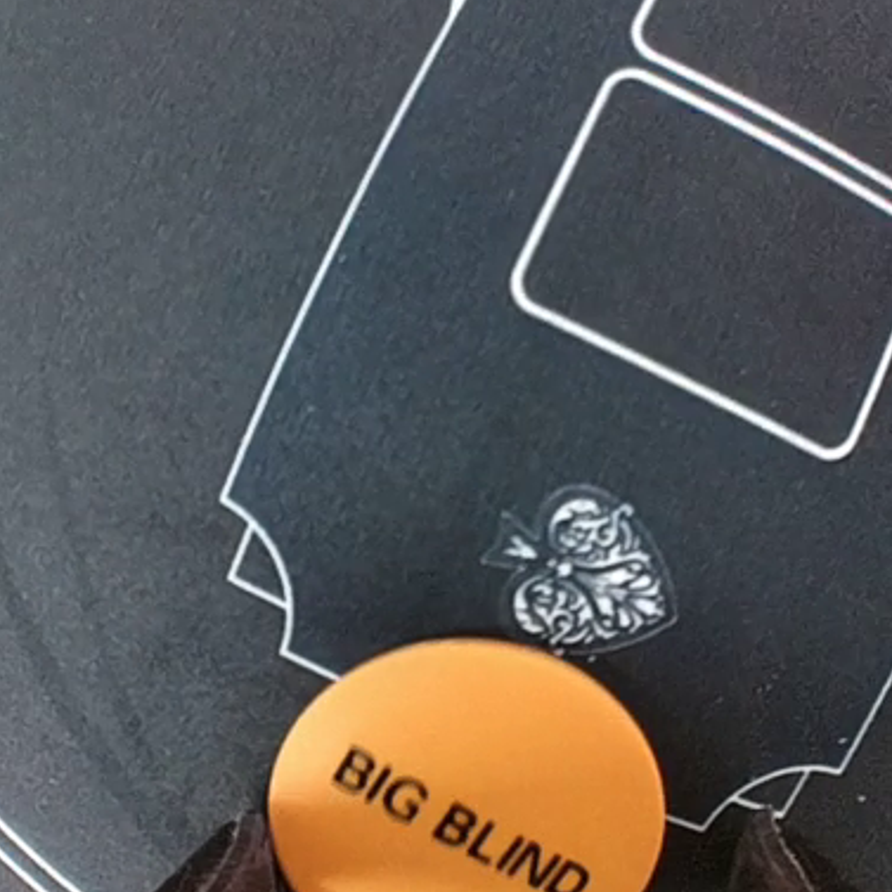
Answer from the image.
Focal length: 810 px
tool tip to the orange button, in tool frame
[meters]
0.005 meters to the left, 0.011 meters up, 0.003 meters forward
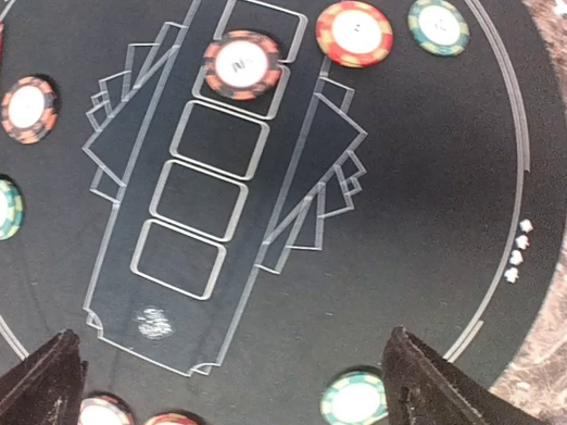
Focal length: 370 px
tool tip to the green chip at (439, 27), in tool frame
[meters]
0.128 meters to the right, 0.083 meters up, 0.153 meters forward
